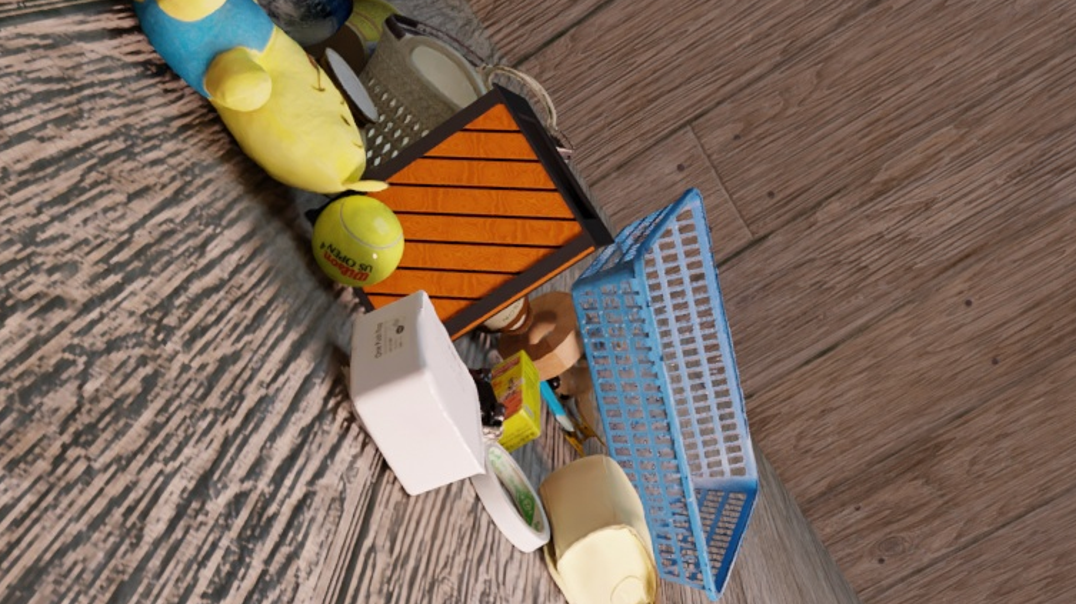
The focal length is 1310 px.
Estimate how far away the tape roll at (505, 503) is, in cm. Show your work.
Edge pixels: (486, 445), (548, 541)
Actual span ≈ 8.8 cm
Apparent span = √((548 - 486)² + (541 - 445)²) = 114 px
Depth = focal length × actual span / apparent span = 1310 × 8.8 / 114 = 101.1 cm
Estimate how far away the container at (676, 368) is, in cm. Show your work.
Edge pixels: (632, 222), (710, 599)
Actual span ≈ 39.1 cm
Apparent span = √((710 - 632)² + (599 - 222)²) = 385 px
Depth = focal length × actual span / apparent span = 1310 × 39.1 / 385 = 133.0 cm
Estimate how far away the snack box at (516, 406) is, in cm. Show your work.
Edge pixels: (513, 354), (525, 445)
Actual span ≈ 8.0 cm
Apparent span = √((525 - 513)² + (445 - 354)²) = 92 px
Depth = focal length × actual span / apparent span = 1310 × 8.0 / 92 = 113.9 cm
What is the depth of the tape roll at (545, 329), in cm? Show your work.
Edge pixels: (549, 292), (548, 379)
Actual span ≈ 8.6 cm
Apparent span = √((549 - 548)² + (379 - 292)²) = 87 px
Depth = focal length × actual span / apparent span = 1310 × 8.6 / 87 = 129.5 cm
